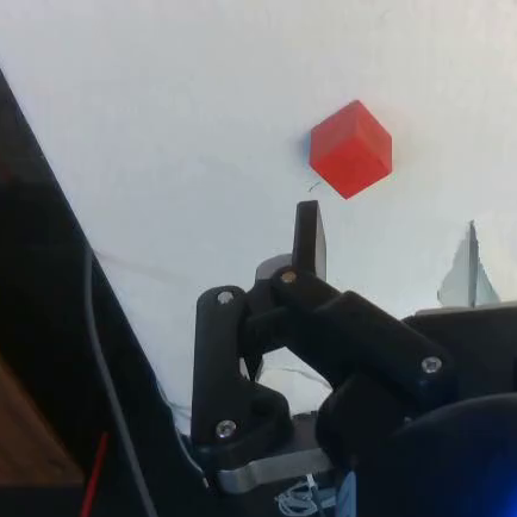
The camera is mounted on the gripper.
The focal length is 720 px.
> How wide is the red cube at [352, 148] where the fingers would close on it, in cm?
Just about 6.7 cm.
